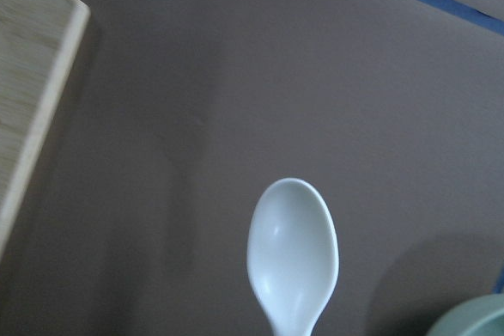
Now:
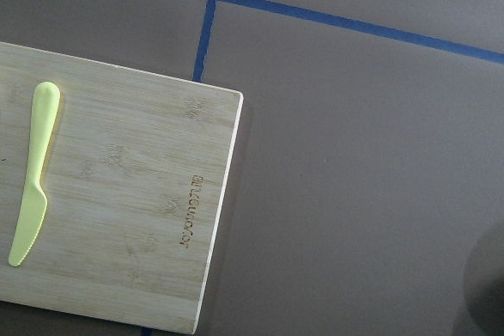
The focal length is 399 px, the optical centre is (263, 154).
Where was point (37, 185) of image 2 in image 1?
out of view
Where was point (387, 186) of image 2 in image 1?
[285, 169]
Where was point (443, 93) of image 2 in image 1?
[381, 49]
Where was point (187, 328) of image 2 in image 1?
out of view
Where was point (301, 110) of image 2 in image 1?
[174, 42]
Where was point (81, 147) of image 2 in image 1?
out of view
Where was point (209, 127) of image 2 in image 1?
[20, 44]
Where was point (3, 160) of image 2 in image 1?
out of view
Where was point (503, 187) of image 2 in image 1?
[442, 192]
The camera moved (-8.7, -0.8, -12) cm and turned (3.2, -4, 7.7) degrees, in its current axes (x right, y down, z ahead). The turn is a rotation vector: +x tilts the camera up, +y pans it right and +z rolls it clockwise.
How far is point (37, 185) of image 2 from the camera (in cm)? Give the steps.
In image 1: out of view, so can't triangulate
Depth by eye: about 37.0 cm
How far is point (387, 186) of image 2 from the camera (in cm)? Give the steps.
In image 1: (285, 169)
Lens distortion: small
Corrected for the turn = (285, 169) rotated by (-3.2, 4, -7.7) degrees = (316, 186)
Shift in x = 316 - 387 = -71 px
Pixels from centre = 316 - 263 = 53 px
Depth = (focal length * move right - pixels from centre * move ahead) / shift = (399 * (-8.7) - 53 * (-12)) / (-71) = (-3471.3 - (-636)) / (-71) = -2835.3 / (-71) = 39.9 cm
